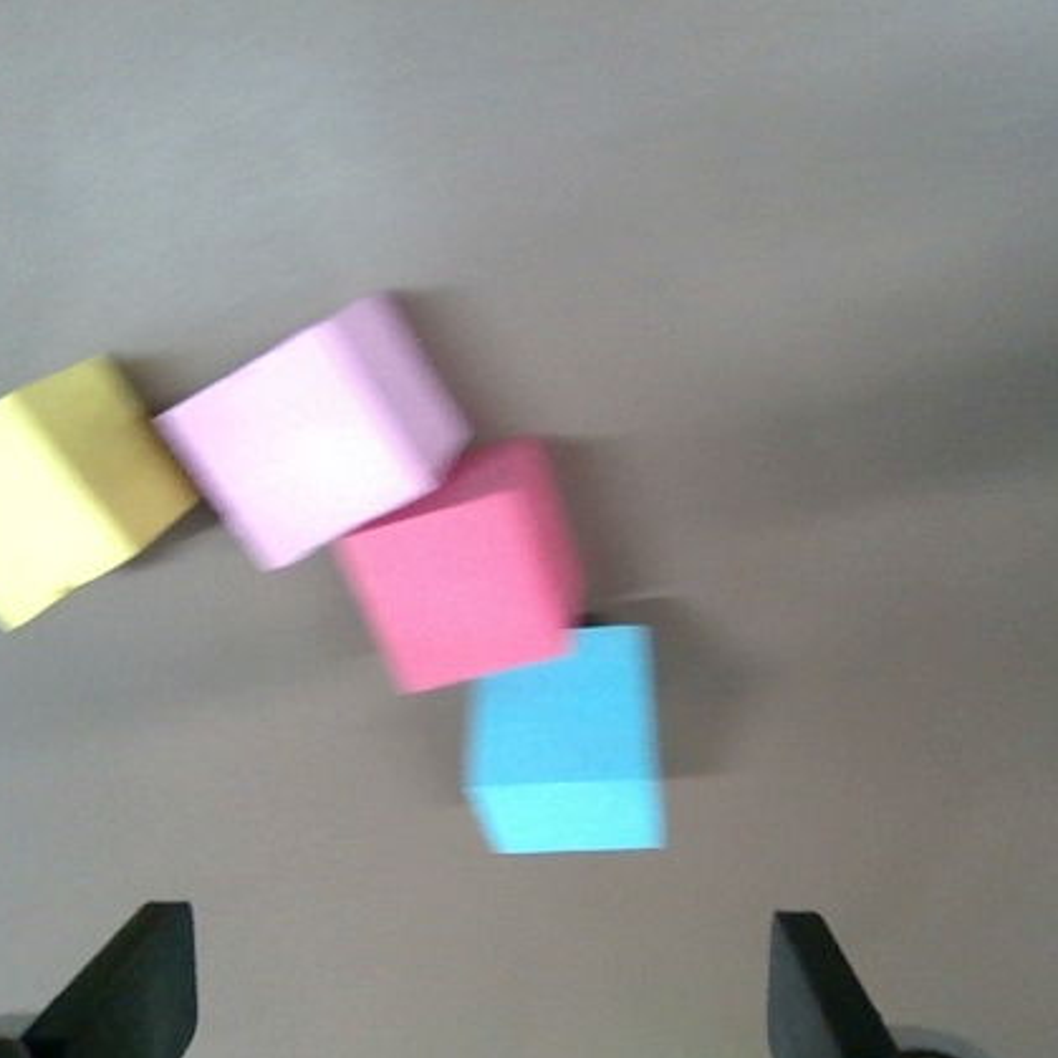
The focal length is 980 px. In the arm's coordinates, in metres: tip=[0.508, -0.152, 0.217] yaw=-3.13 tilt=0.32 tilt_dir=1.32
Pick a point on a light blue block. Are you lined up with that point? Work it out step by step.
Light blue block: pixel (564, 758)
Where the gripper would land: (557, 579)
Gap right in the image ≈ 0.002 m
Gap up in the image ≈ -0.057 m
Image right, in the arm's axes = (cos(yaw), sin(yaw)) = (cos(-3.13), sin(-3.13)) = (-1.000, -0.012)
Image up, in the arm's axes = (-sin(yaw), cos(yaw)) = (0.012, -1.000)
Move = gap right × image right + gap up × image up = 0.002 × (-1.000, -0.012) + (-0.057) × (0.012, -1.000) = (-0.003, 0.057) m
Goal = tip + move = (0.508, -0.152) + (-0.003, 0.057) = (0.505, -0.095) m
Distance to move = √((-0.003)² + 0.057²) = 0.057 m
Lined up (within 0.02 m)? 0.057 ≥ 0.02, so no
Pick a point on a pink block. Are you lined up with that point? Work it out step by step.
Pink block: pixel (339, 427)
Where the gripper would land: (557, 579)
Gap right in the image ≈ -0.065 m
Gap up in the image ≈ 0.053 m
Image right, in the arm's axes = (cos(yaw), sin(yaw)) = (cos(-3.13), sin(-3.13)) = (-1.000, -0.012)
Image up, in the arm's axes = (-sin(yaw), cos(yaw)) = (0.012, -1.000)
Move = gap right × image right + gap up × image up = -0.065 × (-1.000, -0.012) + 0.053 × (0.012, -1.000) = (0.066, -0.052) m
Goal = tip + move = (0.508, -0.152) + (0.066, -0.052) = (0.574, -0.204) m
Distance to move = √(0.066² + (-0.052)²) = 0.084 m
Lined up (within 0.02 m)? 0.084 ≥ 0.02, so no
